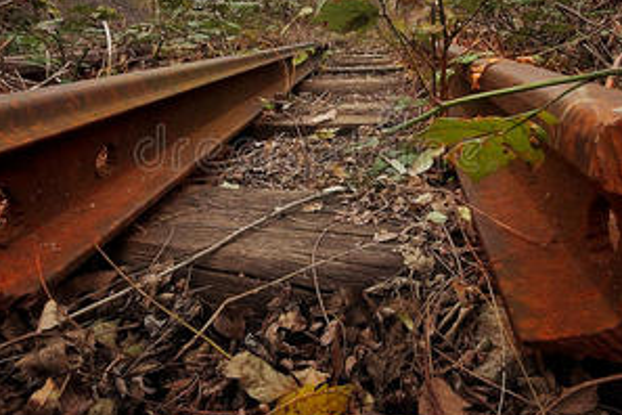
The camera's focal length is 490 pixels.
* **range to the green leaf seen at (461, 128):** 72.5 centimeters
